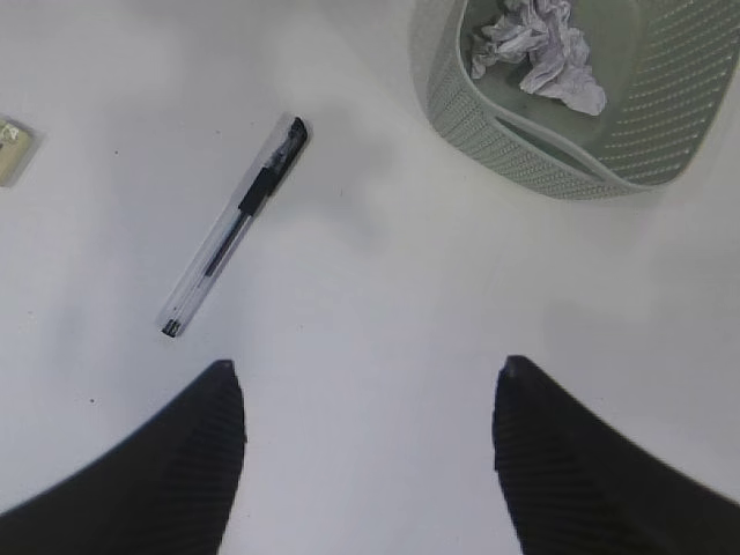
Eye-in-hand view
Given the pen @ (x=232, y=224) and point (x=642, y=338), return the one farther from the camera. Point (x=642, y=338).
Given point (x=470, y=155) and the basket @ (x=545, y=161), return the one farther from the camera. Point (x=470, y=155).
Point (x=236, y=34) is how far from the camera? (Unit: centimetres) About 35.6 cm.
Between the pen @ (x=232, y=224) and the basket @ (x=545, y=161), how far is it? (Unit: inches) About 7.2 in.
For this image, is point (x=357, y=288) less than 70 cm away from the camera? Yes.
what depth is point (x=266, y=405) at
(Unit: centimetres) About 33.3 cm.
